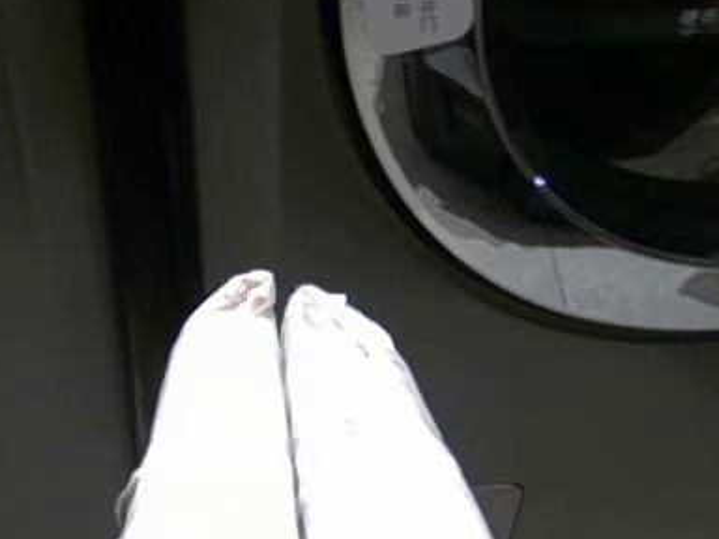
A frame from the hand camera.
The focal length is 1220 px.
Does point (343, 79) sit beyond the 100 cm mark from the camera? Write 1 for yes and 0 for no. 0
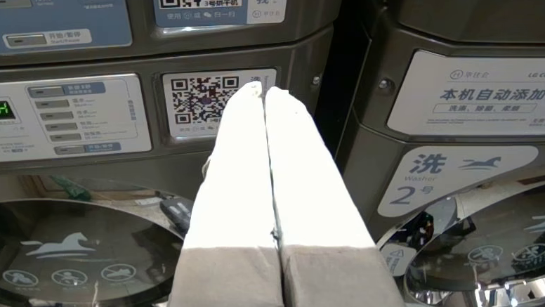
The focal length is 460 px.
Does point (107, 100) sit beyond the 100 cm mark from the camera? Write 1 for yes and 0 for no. 0
